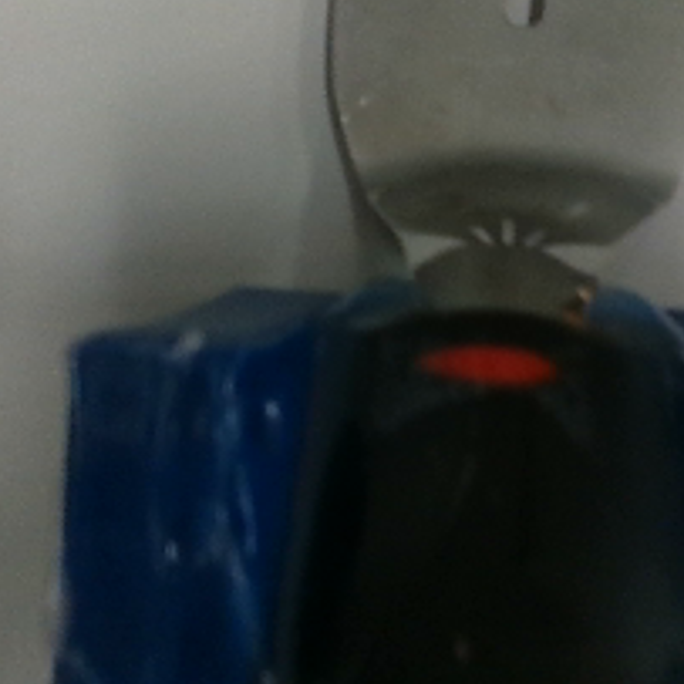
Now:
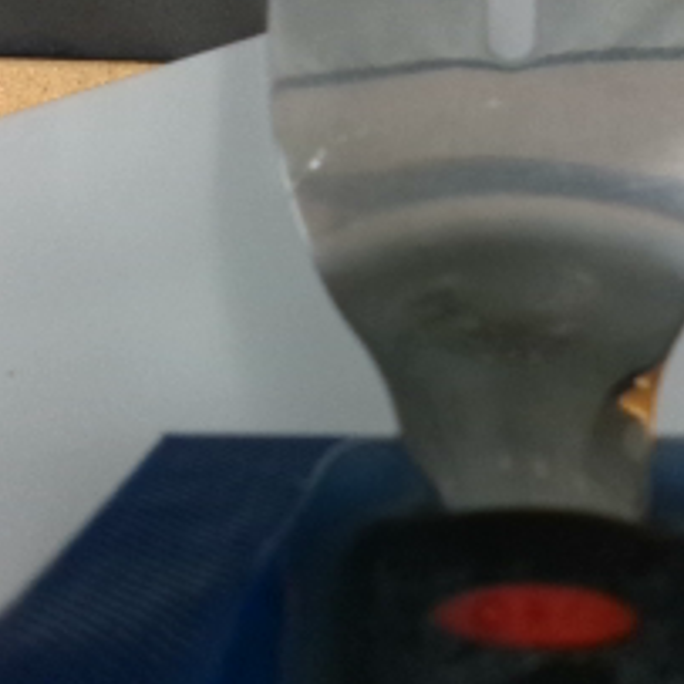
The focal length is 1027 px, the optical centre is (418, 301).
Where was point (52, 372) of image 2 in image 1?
[53, 171]
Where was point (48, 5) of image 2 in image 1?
out of view
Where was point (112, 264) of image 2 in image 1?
[118, 36]
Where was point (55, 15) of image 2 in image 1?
out of view
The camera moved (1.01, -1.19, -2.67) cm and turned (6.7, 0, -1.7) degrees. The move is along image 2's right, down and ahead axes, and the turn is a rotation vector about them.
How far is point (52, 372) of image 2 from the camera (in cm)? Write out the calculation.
In image 1: (53, 171)
Lens distortion: small
Corrected for the turn = (53, 171) rotated by (-6.7, 0, 1.7) degrees = (58, 281)
Parallax in y = 281 - 372 = -91 px
Pixels from centre = 281 - 301 = -20 px
Depth = (focal length * move down - pixels from centre * move ahead) / parallax = (1027 * (-1.19) - (-20) * (-2.67)) / (-91) = (-1222.13 - 53.4) / (-91) = -1275.53 / (-91) = 14.0 cm
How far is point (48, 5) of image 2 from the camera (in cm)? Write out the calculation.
In image 1: out of view, so can't triangulate
Depth by eye: about 43.5 cm
